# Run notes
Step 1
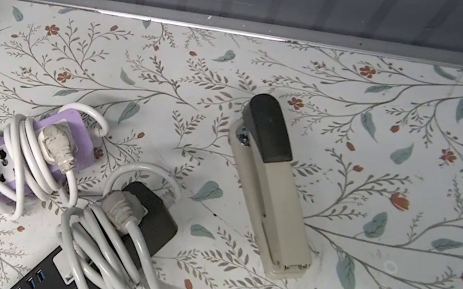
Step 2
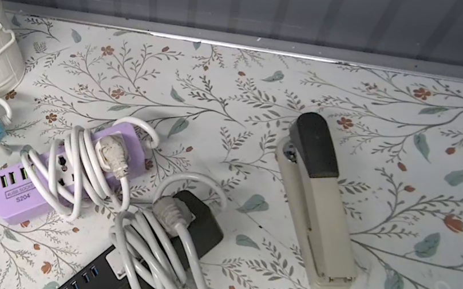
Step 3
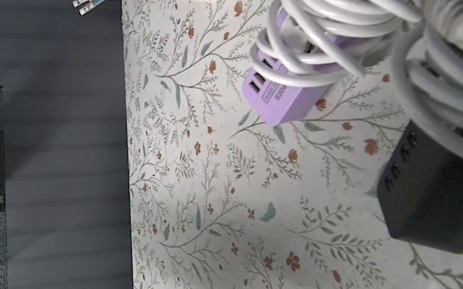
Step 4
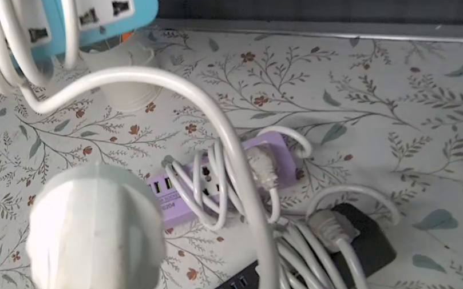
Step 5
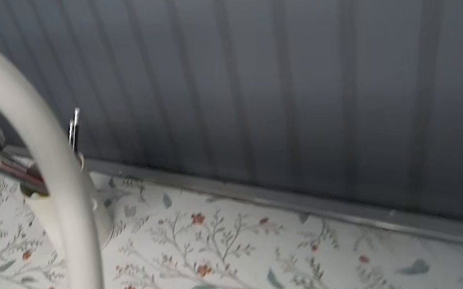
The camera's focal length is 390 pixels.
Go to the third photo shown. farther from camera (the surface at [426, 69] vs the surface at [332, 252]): The surface at [332, 252]
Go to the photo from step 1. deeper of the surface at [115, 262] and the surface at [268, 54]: The surface at [268, 54]
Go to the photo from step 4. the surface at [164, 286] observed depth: 16.4 inches
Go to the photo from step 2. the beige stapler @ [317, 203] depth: 15.2 inches
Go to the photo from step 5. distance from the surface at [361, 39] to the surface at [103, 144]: 16.4 inches
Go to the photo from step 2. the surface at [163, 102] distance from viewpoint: 18.9 inches
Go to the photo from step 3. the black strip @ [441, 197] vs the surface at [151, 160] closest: The black strip @ [441, 197]
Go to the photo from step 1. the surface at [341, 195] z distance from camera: 16.6 inches
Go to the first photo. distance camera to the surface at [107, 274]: 10.2 inches
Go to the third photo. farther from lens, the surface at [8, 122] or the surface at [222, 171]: The surface at [8, 122]
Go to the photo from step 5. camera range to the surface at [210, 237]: 19.2 inches
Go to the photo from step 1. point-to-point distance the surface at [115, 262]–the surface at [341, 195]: 9.4 inches
